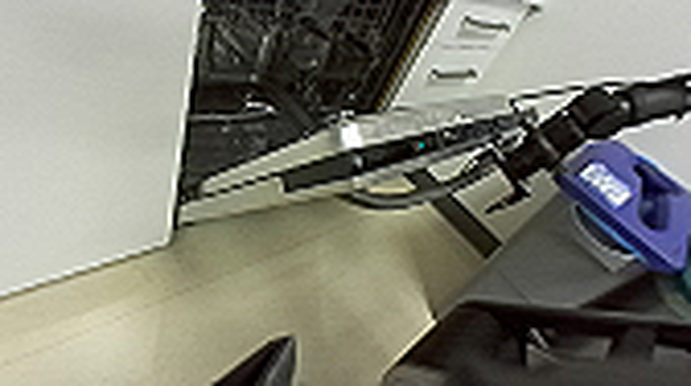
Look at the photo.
From where the picture was taken, the pale floor at pixel (269, 297) is about 3.6 ft away.
Point (335, 240) lies at roughly 4.4 ft from the camera.
Seen from the camera, point (458, 63) lies at a depth of 4.0 ft.
From where the picture was taken, point (446, 215) is about 5.5 ft away.
The estimated depth of point (129, 88) from the camera is 2.1 ft.
